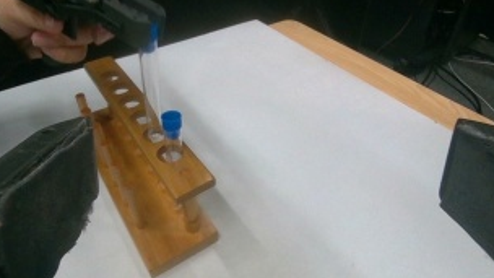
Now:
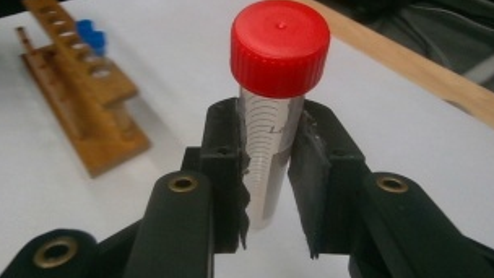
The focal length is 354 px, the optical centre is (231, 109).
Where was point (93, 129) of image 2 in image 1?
[154, 213]
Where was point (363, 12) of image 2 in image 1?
[405, 63]
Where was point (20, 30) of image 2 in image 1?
[80, 96]
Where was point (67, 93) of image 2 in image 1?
[124, 166]
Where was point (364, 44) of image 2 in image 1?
[442, 115]
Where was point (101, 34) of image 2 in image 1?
[178, 116]
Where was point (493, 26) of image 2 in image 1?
out of view
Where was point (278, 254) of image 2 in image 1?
out of view
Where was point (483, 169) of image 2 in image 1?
out of view
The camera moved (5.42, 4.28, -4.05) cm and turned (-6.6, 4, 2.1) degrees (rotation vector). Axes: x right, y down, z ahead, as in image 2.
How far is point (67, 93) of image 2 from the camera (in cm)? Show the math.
In image 1: (124, 166)
Lens distortion: small
Without the rotation = (124, 166) rotated by (6.6, -4, -2.1) degrees = (99, 130)
Disparity in y = 130 - 93 = 37 px
Pixels from centre = 130 - 109 = 21 px
Depth = (focal length * move down - pixels from centre * move ahead) / disparity = (354 * 4.28 - 21 * (-4.05)) / 37 = (1515.12 - (-85.05)) / 37 = 1600.17 / 37 = 43.2 cm
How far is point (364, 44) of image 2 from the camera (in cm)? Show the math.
In image 1: (442, 115)
Lens distortion: small
Without the rotation = (442, 115) rotated by (6.6, -4, -2.1) degrees = (410, 68)
Disparity in x = 410 - 364 = 46 px
Pixels from centre = 410 - 231 = 179 px
Depth = (focal length * move right - pixels from centre * move ahead) / disparity = (354 * 5.42 - 179 * (-4.05)) / 46 = (1918.68 - (-724.95)) / 46 = 2643.63 / 46 = 57.5 cm
